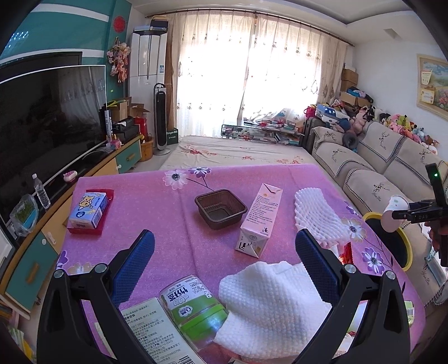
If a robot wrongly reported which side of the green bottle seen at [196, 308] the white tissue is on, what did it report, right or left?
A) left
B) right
A
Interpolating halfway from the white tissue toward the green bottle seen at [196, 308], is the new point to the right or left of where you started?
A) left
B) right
A
